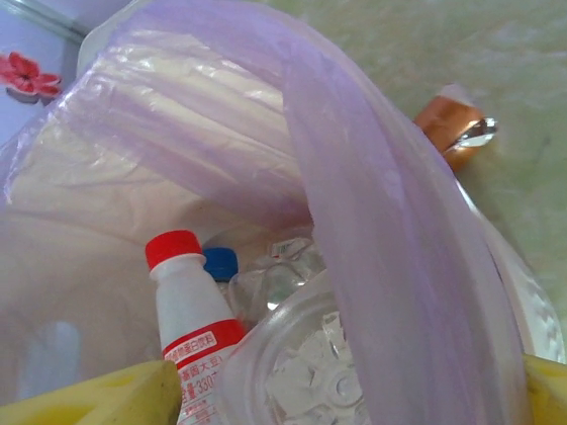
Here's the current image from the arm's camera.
Which sideways direction is away from the red cap seen at (169, 245) for the gripper, left or right?
Right.
Should the robot move its gripper left or right to get away from the bottle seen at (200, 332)?
Right.
Down or up in the picture: which way must the bottle go to end up at the red cap seen at (169, 245)?
Up.
